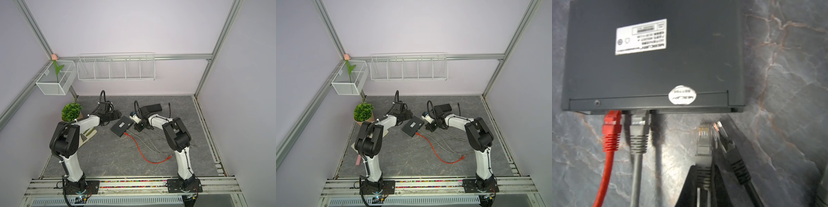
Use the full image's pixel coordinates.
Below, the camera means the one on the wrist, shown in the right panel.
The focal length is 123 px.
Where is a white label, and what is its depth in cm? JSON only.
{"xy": [640, 37], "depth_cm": 9.7}
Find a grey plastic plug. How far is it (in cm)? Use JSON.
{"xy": [702, 137], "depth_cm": 9.6}
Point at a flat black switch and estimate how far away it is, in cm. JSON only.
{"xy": [686, 63], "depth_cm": 8.6}
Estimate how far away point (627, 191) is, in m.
0.117
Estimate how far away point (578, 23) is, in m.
0.114
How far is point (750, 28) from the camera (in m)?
0.102
